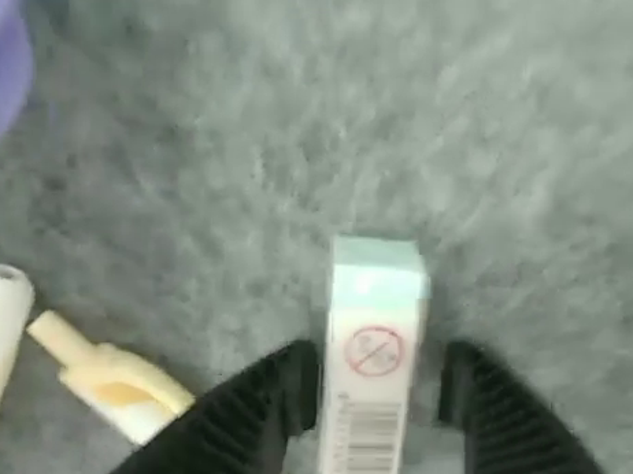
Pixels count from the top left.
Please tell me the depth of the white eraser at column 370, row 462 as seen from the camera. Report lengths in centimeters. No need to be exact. 12 cm.
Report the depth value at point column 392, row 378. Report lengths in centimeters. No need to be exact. 11 cm.
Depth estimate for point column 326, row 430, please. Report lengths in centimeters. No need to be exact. 12 cm.
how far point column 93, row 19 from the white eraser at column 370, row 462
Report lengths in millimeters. 92 mm.
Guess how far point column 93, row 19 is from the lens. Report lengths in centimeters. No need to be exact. 10 cm.
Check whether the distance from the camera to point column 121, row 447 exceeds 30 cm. No.
